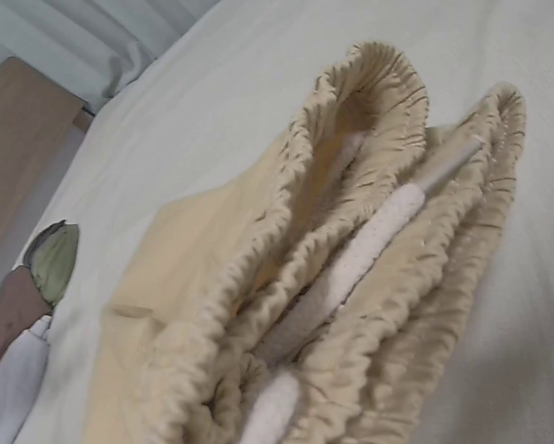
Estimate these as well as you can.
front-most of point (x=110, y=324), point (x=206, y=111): Point (x=110, y=324).
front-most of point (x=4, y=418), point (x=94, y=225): Point (x=4, y=418).
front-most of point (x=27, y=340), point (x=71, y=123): Point (x=27, y=340).
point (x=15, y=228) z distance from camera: 879 mm.
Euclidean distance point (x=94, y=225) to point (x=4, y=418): 321 mm.
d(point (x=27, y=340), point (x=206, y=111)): 404 mm.
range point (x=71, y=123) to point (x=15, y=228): 530 mm.
